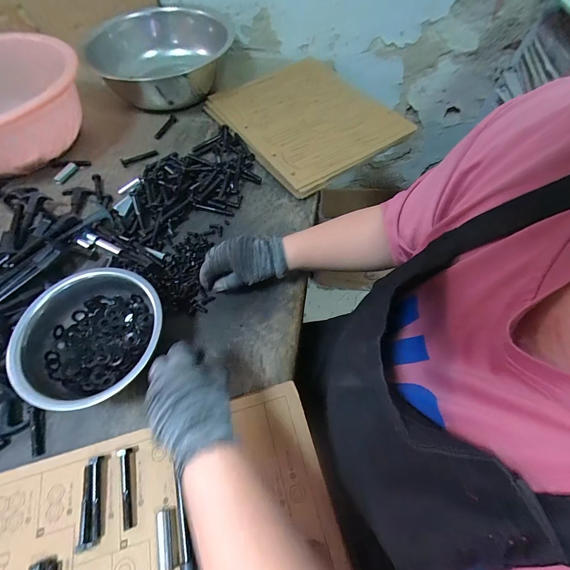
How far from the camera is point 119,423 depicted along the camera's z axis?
368mm

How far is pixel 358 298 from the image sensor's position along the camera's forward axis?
4.223 ft

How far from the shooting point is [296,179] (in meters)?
0.552

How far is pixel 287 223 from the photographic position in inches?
20.70

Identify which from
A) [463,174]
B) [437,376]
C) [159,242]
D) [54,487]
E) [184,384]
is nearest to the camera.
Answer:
[437,376]

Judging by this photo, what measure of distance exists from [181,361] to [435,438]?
0.225 m

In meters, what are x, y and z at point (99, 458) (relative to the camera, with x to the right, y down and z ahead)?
(-0.212, 0.198, 0.334)

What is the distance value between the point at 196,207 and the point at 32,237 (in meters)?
0.265

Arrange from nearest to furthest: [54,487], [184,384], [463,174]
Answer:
[463,174] → [184,384] → [54,487]

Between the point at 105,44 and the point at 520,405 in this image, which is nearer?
the point at 520,405

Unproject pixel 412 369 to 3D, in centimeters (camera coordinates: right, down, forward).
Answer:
(9.9, 6.5, 22.7)

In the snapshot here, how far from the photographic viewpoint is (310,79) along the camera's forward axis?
76.3 centimetres

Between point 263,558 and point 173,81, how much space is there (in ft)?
2.748

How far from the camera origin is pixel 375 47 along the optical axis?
818 millimetres

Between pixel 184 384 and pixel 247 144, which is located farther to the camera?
pixel 247 144

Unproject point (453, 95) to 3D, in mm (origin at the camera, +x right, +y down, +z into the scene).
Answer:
(529, -594, 918)

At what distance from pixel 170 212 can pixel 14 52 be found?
0.480m

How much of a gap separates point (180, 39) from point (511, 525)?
1120 mm

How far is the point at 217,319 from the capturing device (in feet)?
1.435

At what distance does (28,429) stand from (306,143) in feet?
2.131

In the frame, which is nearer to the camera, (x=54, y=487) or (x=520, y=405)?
(x=520, y=405)

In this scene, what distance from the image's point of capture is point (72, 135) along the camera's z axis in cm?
63.8

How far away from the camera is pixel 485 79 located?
86.2cm
